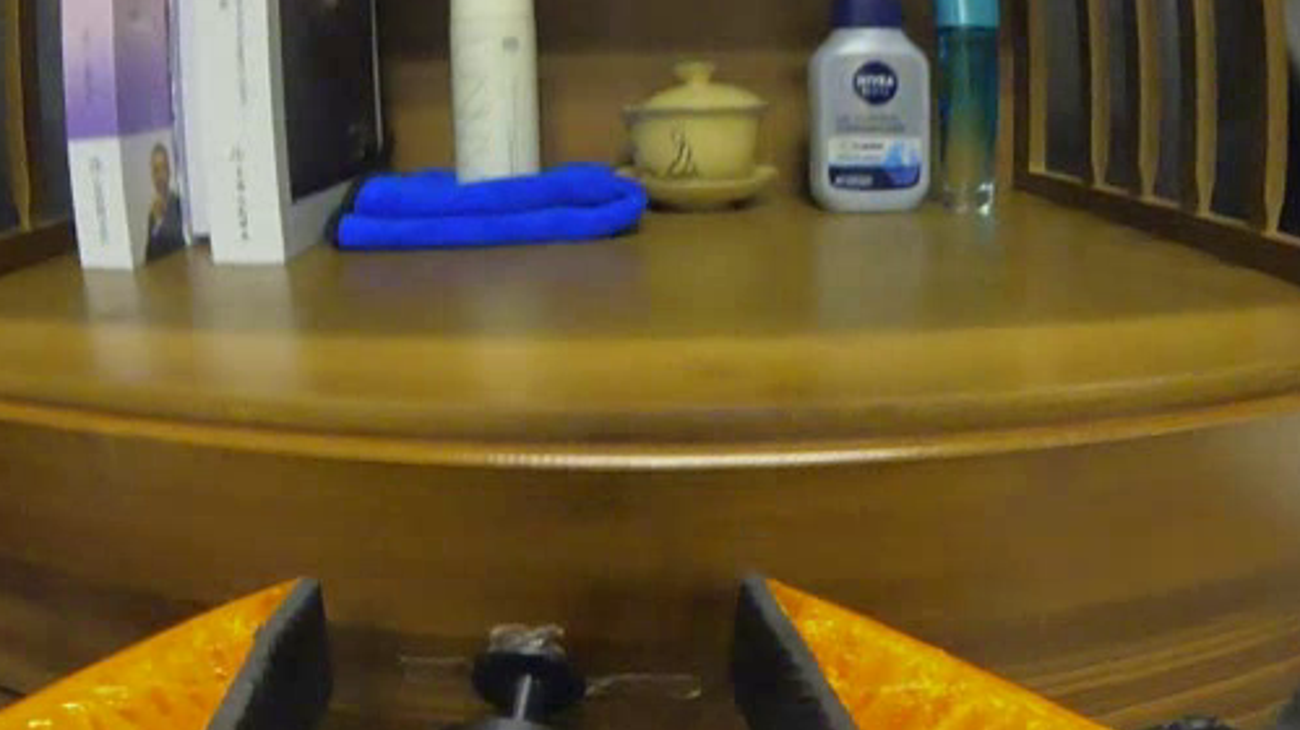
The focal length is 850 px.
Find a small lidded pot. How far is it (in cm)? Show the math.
Location: (699, 134)
Endpoints: (627, 142), (767, 131)
Size in pixels = √((767 − 627)² + (142 − 131)²) = 140 px
Actual size ≈ 7.1 cm
Depth = focal length × actual size / size in pixels = 850 × 7.1 / 140 = 43.1 cm
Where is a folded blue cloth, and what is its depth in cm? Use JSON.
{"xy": [493, 196], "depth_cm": 36.6}
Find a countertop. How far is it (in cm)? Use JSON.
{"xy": [657, 327], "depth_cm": 23.5}
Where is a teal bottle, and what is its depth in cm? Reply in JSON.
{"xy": [970, 84], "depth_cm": 39.9}
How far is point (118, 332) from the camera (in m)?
0.242
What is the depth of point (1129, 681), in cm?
15.8
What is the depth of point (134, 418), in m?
0.183
